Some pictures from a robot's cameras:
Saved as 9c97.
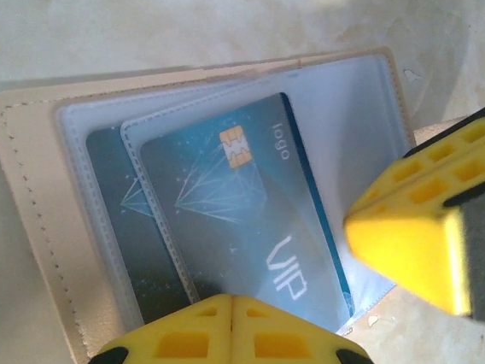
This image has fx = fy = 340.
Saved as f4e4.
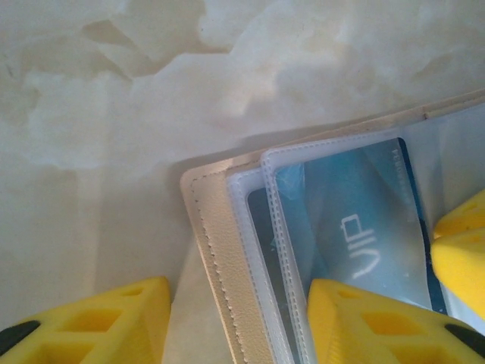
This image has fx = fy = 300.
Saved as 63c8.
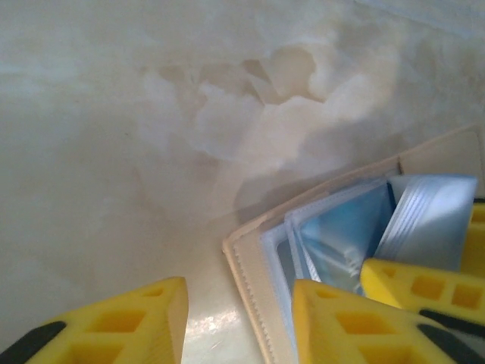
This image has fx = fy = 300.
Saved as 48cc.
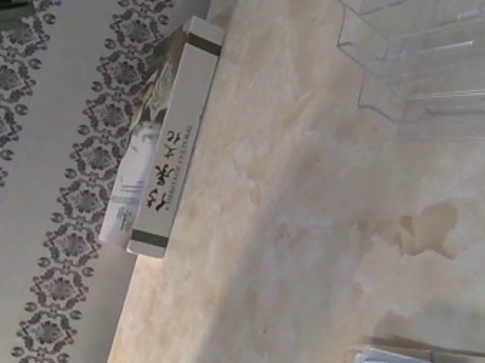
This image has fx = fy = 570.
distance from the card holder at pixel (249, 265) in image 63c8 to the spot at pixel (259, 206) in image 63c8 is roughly 2.6 cm
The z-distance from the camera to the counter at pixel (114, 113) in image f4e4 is 9.3 cm.
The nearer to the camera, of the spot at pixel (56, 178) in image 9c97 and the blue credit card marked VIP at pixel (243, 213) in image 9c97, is the spot at pixel (56, 178) in image 9c97.
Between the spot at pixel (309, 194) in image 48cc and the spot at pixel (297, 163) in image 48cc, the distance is 3.7 cm.
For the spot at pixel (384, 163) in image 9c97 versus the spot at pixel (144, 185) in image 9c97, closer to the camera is the spot at pixel (144, 185) in image 9c97.
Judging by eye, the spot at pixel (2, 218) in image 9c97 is 7.5 cm from the camera.
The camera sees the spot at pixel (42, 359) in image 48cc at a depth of 74.5 cm.
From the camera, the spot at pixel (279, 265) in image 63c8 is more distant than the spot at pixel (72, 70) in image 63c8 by 3.3 cm.
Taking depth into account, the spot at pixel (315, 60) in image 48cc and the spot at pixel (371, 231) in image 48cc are 17.5 cm apart.
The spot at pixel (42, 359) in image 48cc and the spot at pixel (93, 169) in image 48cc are 25.6 cm apart.
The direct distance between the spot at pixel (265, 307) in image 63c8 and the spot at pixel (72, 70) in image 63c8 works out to 12.0 cm.
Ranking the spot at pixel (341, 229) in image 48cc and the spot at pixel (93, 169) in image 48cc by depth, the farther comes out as the spot at pixel (93, 169) in image 48cc.
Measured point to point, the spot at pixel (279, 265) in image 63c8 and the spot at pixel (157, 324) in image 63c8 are 7.9 cm apart.
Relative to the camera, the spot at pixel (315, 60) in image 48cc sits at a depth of 43.0 cm.
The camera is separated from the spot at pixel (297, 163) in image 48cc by 40.6 cm.
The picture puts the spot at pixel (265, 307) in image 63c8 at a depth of 13.1 cm.
